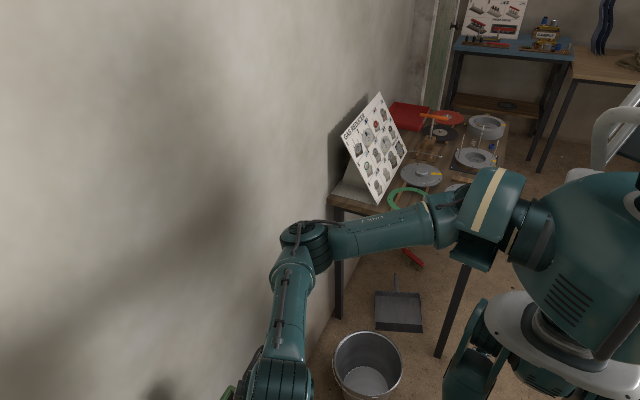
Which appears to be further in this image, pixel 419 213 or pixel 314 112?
pixel 314 112

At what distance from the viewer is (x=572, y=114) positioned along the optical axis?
311.3 centimetres

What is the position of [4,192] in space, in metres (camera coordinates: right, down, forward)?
(-0.368, -0.009, 0.421)

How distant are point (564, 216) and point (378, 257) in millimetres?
1735

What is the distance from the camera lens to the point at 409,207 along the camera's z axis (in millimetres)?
655

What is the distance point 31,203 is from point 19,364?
0.225 meters

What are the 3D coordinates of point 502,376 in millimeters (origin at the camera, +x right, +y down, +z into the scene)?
(836, 808, 1652)

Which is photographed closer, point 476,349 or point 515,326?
point 515,326

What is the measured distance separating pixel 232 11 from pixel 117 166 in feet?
1.206

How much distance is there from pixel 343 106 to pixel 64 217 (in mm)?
1025

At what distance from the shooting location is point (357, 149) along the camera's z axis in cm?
130.6

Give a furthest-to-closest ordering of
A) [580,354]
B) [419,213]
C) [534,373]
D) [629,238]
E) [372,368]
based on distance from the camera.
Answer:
[372,368], [534,373], [580,354], [419,213], [629,238]

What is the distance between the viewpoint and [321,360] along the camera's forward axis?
173.9 cm

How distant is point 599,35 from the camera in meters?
2.622

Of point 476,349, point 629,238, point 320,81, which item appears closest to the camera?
point 629,238

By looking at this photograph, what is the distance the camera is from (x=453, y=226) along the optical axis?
23.82 inches

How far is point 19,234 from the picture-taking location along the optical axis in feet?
1.465

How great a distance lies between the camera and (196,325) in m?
0.836

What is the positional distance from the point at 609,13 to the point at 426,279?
233.9cm

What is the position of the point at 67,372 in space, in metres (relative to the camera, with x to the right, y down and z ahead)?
(-0.390, 0.266, 0.557)

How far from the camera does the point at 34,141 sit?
17.18 inches

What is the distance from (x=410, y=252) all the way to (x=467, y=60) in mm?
2034

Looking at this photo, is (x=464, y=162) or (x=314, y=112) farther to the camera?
(x=464, y=162)
